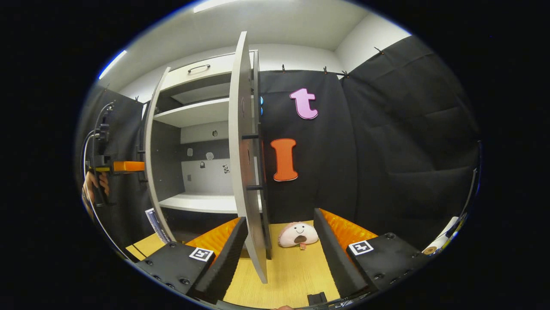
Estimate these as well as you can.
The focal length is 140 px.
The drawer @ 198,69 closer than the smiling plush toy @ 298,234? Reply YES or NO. YES
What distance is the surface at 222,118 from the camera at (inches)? 16.5 inches
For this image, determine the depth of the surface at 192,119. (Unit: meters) 0.385 meters
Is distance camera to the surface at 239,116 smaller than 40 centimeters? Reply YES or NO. YES
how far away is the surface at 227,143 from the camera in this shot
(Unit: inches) 17.9 inches
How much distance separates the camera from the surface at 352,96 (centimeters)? 51.3 centimeters
